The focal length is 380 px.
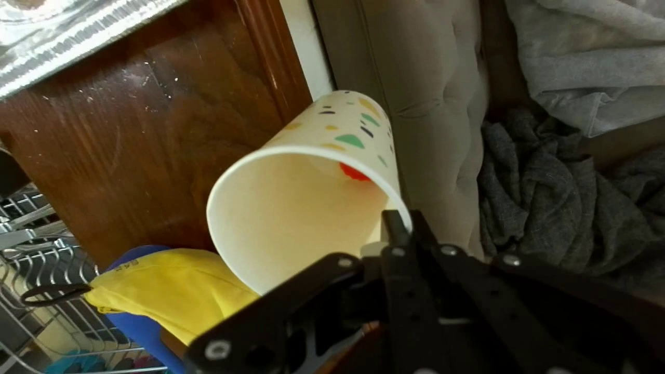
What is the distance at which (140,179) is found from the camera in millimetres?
313

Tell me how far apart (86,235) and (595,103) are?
84.3 centimetres

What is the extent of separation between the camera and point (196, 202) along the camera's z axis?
0.311 meters

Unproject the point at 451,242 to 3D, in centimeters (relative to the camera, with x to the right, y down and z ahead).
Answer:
(21.4, 9.8, 70.1)

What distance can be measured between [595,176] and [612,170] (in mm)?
62

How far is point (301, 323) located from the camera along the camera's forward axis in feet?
0.325

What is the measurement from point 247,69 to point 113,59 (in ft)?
0.321

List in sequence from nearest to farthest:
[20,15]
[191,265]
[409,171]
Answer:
[20,15] → [191,265] → [409,171]

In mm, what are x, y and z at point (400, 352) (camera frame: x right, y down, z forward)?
(13, 32, 75)

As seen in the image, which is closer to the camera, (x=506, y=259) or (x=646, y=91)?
(x=506, y=259)

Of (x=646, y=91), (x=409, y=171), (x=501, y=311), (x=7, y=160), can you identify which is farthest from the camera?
(x=646, y=91)

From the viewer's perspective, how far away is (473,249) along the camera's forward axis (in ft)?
2.561

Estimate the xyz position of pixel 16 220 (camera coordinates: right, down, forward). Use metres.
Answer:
(-0.419, 0.041, 0.502)

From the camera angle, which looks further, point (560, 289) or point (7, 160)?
point (7, 160)

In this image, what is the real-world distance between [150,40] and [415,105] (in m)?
0.412

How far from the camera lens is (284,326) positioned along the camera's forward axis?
9.3 centimetres

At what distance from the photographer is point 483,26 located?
773mm

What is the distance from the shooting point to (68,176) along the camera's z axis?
33.0 centimetres

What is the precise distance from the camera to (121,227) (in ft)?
1.135

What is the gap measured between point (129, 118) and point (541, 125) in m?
0.780

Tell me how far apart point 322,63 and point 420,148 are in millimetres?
203

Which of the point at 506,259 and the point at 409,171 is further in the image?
the point at 409,171

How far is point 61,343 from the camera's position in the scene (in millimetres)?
686
